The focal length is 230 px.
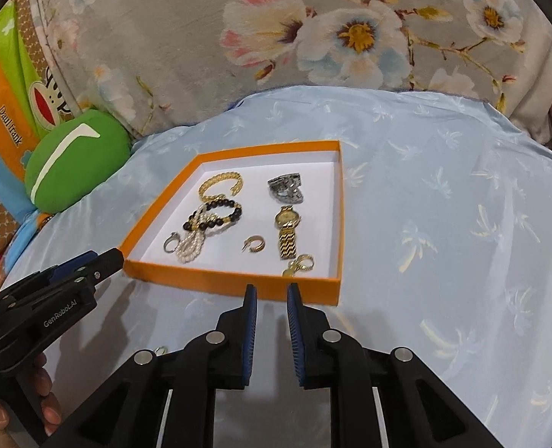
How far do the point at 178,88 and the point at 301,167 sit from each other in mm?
374

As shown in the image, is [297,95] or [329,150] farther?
[297,95]

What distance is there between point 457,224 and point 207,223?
24.2cm

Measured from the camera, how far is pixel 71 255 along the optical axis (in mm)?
265

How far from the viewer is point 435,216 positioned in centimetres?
19.1

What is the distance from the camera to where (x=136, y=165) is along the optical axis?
42.0 cm

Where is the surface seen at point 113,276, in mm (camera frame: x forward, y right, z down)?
(212, -182, 57)

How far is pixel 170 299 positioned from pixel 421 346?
0.636 ft

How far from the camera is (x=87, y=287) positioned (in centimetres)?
9.9

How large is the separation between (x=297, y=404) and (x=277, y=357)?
1.33 inches

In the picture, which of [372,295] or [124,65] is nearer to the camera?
[372,295]

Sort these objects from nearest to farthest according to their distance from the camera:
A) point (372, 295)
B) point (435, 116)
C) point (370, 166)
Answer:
point (372, 295), point (370, 166), point (435, 116)

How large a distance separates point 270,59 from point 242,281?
0.426 m

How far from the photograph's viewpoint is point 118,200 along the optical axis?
35.5 cm

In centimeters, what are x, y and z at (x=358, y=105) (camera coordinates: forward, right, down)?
(34.3, 13.9, -19.9)

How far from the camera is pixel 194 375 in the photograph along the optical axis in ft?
0.182

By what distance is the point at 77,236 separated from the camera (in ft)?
0.989

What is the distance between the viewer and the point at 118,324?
0.163 metres

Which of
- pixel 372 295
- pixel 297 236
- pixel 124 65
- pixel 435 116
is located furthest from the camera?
pixel 124 65

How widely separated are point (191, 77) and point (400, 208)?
0.480 metres

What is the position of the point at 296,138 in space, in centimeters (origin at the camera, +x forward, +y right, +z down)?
(34.6, 3.2, -13.2)

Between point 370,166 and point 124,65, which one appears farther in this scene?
point 124,65

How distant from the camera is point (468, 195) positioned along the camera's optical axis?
19.2 cm
